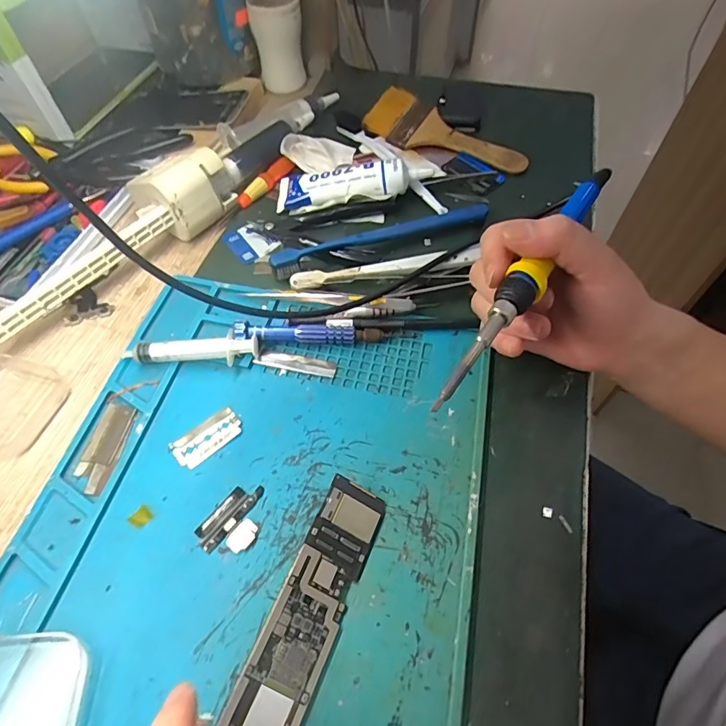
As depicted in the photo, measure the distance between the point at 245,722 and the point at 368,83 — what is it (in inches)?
23.11

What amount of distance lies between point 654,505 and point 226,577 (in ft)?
1.534

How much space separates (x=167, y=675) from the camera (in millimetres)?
218

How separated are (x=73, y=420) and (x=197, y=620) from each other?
0.156 metres

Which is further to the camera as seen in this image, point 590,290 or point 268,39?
point 268,39

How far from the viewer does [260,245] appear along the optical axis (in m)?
0.383

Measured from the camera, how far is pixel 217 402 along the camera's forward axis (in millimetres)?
298

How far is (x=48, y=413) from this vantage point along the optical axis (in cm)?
30.4

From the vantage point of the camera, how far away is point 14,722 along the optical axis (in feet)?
0.684

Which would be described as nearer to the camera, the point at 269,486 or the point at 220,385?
the point at 269,486

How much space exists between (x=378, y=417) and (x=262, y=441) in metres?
0.074

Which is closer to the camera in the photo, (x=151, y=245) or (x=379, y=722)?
(x=379, y=722)

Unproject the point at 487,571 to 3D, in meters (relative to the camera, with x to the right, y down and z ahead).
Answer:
(0.065, 0.109, 0.241)

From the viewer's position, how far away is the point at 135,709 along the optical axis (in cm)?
21.2

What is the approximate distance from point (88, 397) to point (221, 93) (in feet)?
1.161

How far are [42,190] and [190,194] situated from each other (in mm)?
145

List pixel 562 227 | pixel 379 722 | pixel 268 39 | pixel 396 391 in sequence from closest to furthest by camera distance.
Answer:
pixel 379 722 < pixel 562 227 < pixel 396 391 < pixel 268 39

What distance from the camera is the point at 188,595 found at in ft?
0.782

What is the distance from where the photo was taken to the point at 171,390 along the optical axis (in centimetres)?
30.2

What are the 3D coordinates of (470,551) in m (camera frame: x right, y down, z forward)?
(0.057, 0.100, 0.246)

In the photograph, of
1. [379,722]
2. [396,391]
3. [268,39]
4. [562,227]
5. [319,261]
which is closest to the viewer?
[379,722]

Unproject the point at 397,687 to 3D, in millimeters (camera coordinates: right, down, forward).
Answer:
(16, 151, 215)

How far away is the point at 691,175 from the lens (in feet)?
2.955
